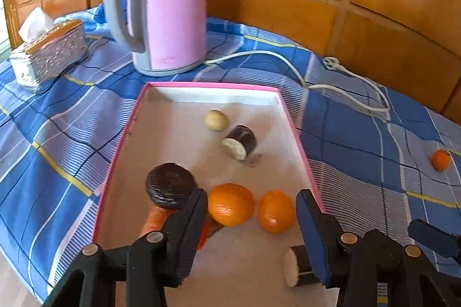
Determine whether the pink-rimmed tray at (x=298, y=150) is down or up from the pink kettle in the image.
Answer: down
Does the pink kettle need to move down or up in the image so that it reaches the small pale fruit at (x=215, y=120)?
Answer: down
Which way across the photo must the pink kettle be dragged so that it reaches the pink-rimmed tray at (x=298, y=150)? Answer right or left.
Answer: right
